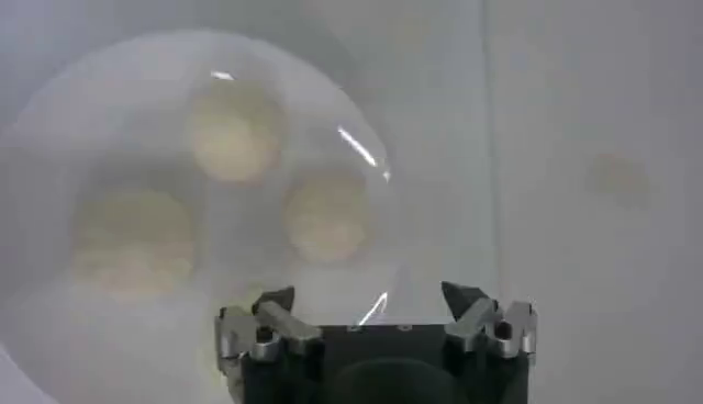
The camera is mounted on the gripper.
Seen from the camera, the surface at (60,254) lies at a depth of 24.1 centimeters.
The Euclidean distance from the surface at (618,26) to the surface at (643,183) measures 15.5 centimeters.
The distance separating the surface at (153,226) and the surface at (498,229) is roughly 38.7 centimeters.
